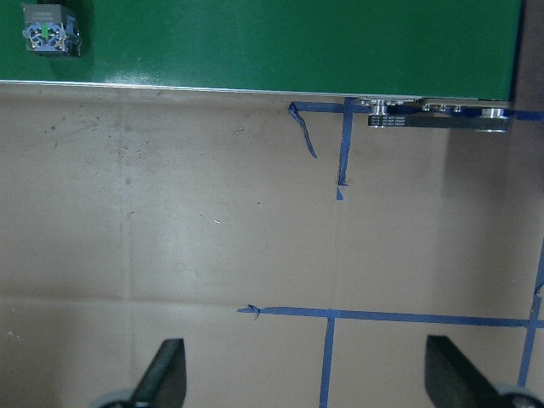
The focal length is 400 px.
Q1. Need depth of the surface at (426, 18) from the camera. Round it.
A1. About 14 inches.

Q2. How far is the surface at (284, 103) from me, looking through this camera? Round it.
A2. About 17 inches.

Q3. Along the camera's optical axis, how much farther is the surface at (498, 184) than the surface at (332, 53)? Round it.
A3. About 3 inches.

Q4. Depth check: which is nearer the camera, the surface at (296, 52) or the surface at (351, 388)?
A4. The surface at (296, 52).

